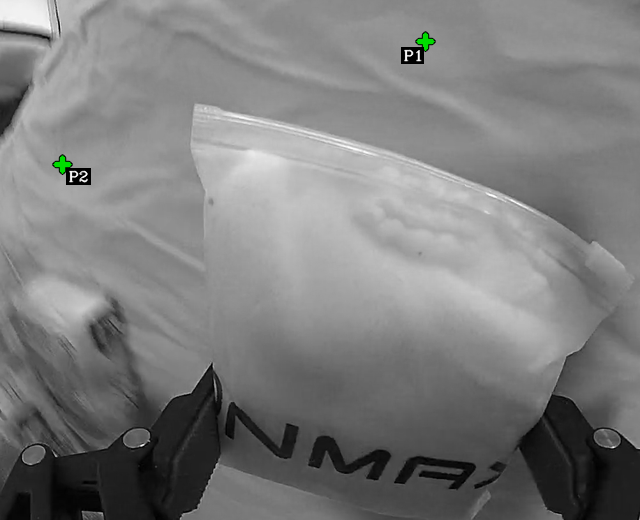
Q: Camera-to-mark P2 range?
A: 7.1 inches
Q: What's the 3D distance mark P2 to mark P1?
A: 7.5 inches
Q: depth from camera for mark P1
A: 4.2 inches
